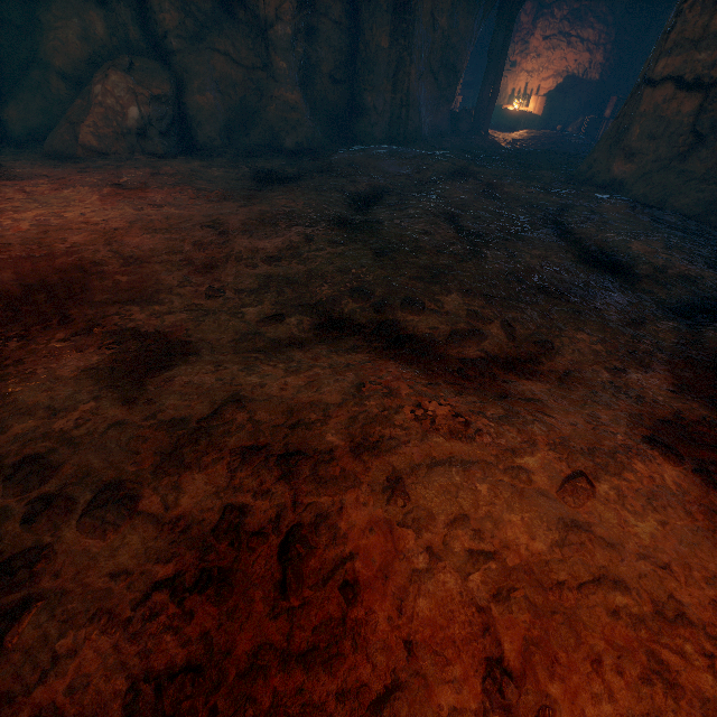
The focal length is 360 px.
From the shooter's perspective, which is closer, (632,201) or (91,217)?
(91,217)

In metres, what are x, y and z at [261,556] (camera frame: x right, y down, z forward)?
(-0.36, 0.73, 1.32)

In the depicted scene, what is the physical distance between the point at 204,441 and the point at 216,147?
7692mm

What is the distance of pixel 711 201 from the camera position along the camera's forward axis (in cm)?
555

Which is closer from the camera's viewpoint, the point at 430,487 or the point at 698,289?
the point at 430,487

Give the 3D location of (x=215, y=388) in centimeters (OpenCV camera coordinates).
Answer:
(-78, 16, 196)

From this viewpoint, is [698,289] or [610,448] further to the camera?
[698,289]

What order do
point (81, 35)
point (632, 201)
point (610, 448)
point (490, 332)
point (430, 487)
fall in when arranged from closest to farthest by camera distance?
point (430, 487)
point (610, 448)
point (490, 332)
point (632, 201)
point (81, 35)

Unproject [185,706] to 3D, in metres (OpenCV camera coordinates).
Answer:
(-0.51, 1.03, 1.06)

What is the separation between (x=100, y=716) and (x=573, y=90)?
746 inches

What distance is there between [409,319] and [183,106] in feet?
23.8

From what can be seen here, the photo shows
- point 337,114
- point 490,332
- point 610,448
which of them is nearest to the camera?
point 610,448

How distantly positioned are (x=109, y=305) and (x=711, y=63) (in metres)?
8.24

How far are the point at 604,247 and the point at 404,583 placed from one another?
4634 millimetres

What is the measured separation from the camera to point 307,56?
826 centimetres

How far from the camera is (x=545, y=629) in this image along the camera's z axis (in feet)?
4.18

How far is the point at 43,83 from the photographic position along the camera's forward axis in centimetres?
652

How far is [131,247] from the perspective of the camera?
3.44 metres

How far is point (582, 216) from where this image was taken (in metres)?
5.34

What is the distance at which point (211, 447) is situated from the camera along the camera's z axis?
64.4 inches

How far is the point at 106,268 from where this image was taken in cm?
310

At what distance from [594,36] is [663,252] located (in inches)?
538

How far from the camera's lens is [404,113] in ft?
29.5
